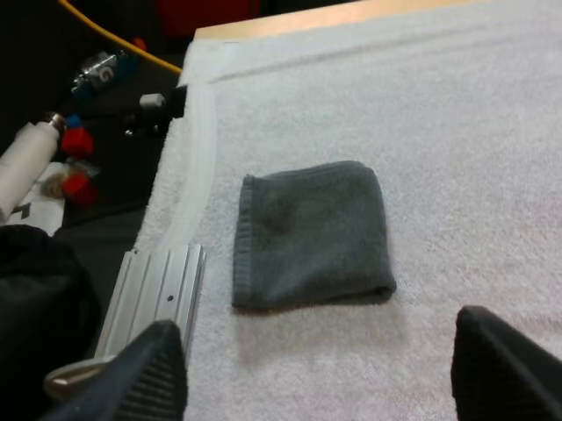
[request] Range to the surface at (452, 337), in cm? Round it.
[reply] 41
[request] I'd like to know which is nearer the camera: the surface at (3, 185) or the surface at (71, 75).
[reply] surface at (3, 185)
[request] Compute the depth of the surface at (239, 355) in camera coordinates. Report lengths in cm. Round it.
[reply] 44
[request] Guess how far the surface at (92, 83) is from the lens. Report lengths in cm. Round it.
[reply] 118
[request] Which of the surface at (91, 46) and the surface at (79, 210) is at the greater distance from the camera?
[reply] surface at (91, 46)
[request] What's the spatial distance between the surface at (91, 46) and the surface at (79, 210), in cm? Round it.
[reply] 46
